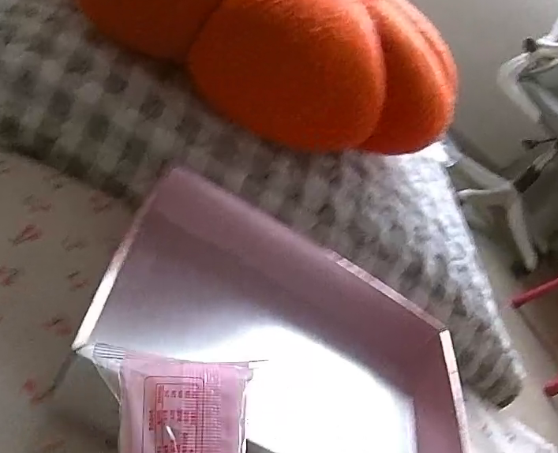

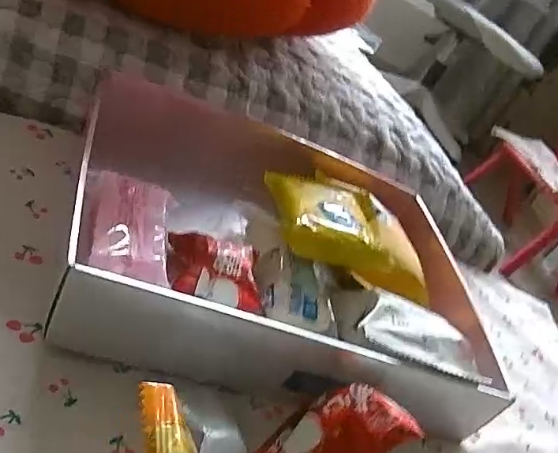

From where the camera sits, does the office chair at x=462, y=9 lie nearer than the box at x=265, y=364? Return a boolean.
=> False
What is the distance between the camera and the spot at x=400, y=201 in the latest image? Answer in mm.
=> 449
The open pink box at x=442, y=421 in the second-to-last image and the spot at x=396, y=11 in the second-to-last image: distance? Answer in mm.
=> 336
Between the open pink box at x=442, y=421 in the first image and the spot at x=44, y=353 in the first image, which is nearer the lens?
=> spot at x=44, y=353 in the first image
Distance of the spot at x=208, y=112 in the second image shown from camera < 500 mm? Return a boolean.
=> True
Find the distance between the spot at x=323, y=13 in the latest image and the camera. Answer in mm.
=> 426
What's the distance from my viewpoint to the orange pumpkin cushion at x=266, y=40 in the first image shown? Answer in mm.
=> 372
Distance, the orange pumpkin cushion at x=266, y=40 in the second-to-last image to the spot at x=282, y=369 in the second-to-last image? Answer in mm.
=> 216
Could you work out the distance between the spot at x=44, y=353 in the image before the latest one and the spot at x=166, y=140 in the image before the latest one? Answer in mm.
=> 182
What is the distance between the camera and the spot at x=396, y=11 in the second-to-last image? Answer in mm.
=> 485
